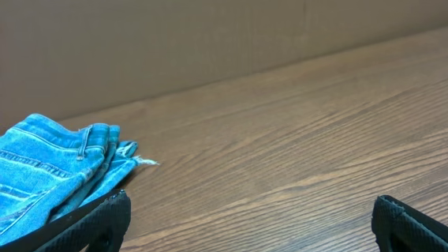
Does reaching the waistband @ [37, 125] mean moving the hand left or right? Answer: left
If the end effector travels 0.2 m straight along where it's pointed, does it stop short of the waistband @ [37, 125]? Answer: Yep.
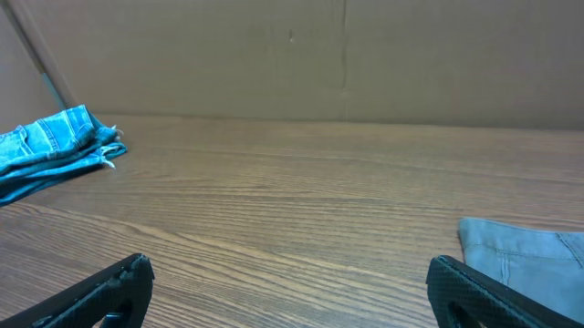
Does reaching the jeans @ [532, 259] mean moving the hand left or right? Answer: right
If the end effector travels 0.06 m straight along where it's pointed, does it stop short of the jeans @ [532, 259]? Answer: Yep.
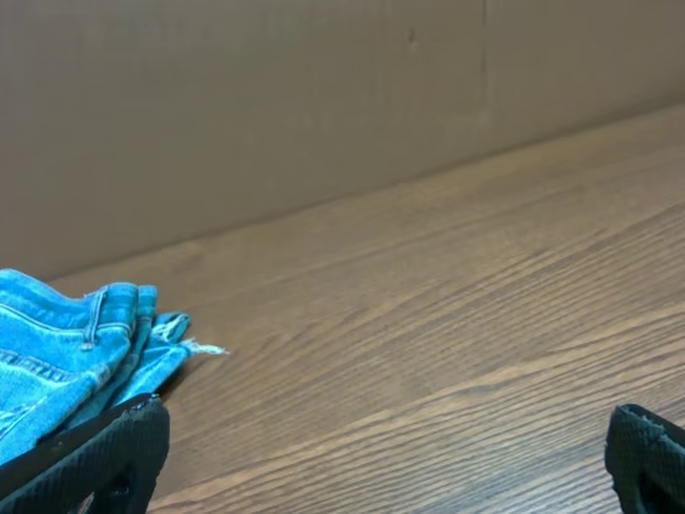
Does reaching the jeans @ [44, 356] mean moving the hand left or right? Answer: left
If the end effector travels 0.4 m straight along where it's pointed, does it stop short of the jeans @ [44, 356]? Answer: Nope.
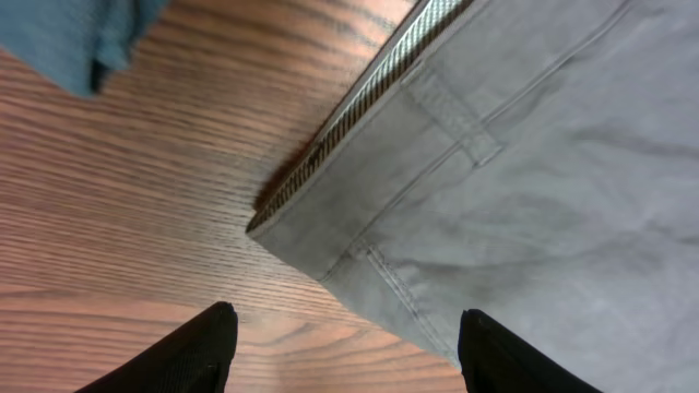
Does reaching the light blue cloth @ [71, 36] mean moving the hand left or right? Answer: left
